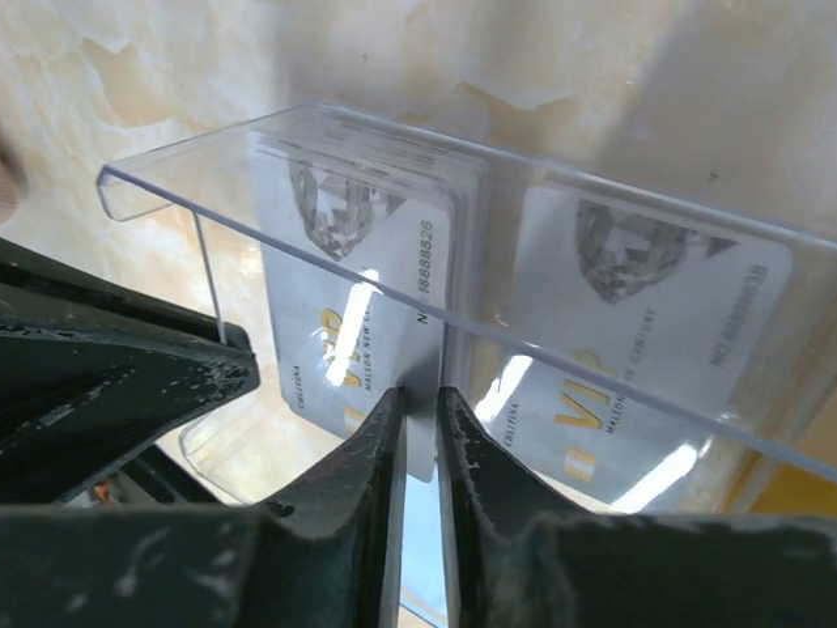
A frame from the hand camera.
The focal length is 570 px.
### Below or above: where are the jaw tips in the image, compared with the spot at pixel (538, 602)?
Above.

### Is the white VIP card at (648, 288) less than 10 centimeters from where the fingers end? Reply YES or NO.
YES.

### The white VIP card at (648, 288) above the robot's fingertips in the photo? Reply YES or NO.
YES.

